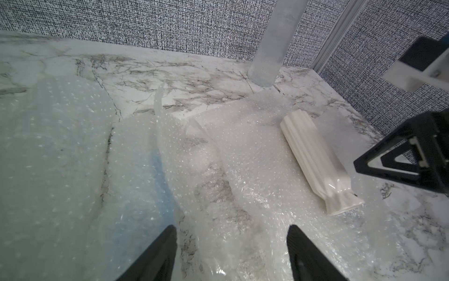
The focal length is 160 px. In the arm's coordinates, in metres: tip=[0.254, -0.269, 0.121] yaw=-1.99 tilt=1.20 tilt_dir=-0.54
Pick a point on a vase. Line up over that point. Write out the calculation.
Vase: pixel (316, 155)
Where the gripper would land: (201, 259)
Offset right in the image ≈ 0.179 m
Offset up in the image ≈ 0.140 m
Image right, in the arm's axes = (cos(yaw), sin(yaw)) = (cos(-1.99), sin(-1.99)) = (-0.407, -0.913)
Image up, in the arm's axes = (-sin(yaw), cos(yaw)) = (0.913, -0.407)
Move = offset right × image right + offset up × image up = 0.179 × (-0.407, -0.913) + 0.140 × (0.913, -0.407) = (0.055, -0.220) m
Target = tip + move = (0.254, -0.269) + (0.055, -0.220) = (0.309, -0.489) m
Length of the move = √(0.055² + (-0.220)²) = 0.227 m
Lined up before moving (within 0.02 m)? 0.227 ≥ 0.02, so no
